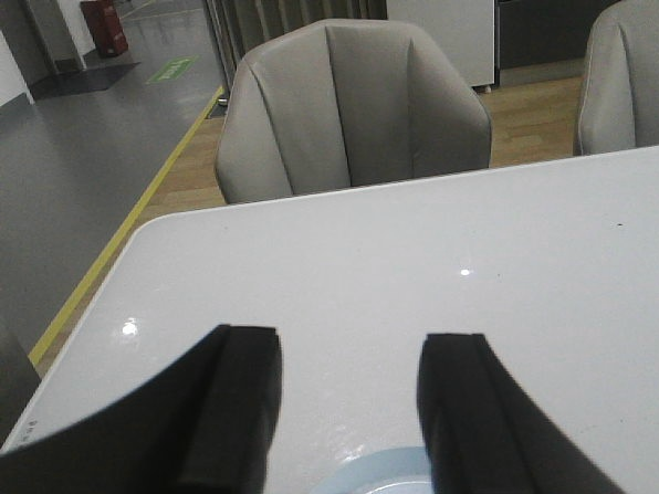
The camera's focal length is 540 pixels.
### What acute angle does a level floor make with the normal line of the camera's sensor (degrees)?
33

